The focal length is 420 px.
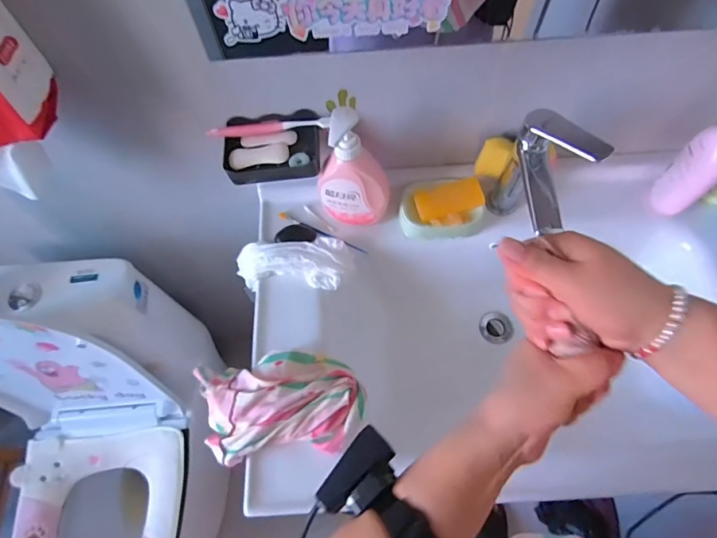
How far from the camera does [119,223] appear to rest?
85.0 centimetres

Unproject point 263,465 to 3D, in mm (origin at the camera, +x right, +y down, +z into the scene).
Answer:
(-123, 255, 539)

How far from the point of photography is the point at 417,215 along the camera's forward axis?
2.231 feet

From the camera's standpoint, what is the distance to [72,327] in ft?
2.613

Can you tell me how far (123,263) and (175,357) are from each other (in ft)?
0.793

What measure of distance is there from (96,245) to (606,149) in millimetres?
933

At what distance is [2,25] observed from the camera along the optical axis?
46.0cm

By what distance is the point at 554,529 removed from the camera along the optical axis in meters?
1.208

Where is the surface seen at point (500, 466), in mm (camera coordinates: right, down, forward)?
(106, 147, 308)

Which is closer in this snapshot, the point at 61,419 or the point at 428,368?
the point at 428,368

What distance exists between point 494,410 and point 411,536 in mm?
106

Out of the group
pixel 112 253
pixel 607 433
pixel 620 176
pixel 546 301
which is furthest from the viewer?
pixel 112 253

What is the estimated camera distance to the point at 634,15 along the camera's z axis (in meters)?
1.104

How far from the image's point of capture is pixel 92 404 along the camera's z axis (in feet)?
3.266

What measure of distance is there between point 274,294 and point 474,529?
43.9 cm

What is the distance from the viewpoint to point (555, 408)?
29.7cm

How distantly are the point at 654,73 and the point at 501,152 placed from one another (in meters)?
0.233

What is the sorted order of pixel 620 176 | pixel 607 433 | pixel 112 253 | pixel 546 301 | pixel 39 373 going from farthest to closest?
1. pixel 112 253
2. pixel 39 373
3. pixel 620 176
4. pixel 607 433
5. pixel 546 301

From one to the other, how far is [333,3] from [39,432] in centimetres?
116.7

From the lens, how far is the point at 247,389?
526 mm

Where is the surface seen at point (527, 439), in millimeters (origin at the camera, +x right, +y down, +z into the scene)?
(122, 124, 302)

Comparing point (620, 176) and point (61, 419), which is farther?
point (61, 419)
